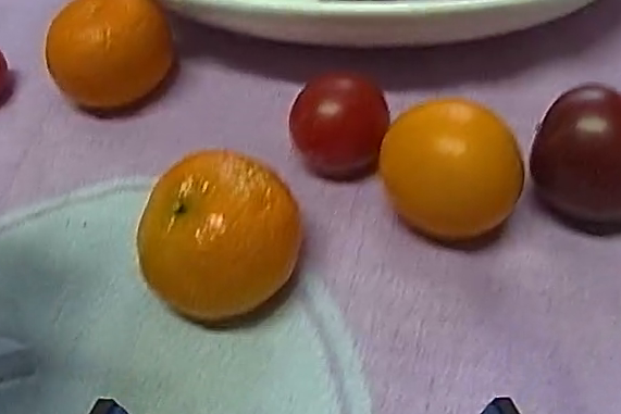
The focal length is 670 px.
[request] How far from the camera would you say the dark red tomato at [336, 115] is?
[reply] About 189 mm.
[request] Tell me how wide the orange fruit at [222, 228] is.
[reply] About 40 mm.
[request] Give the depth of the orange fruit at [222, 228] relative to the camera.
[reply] About 158 mm.
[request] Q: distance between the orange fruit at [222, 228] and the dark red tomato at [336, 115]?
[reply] About 53 mm.
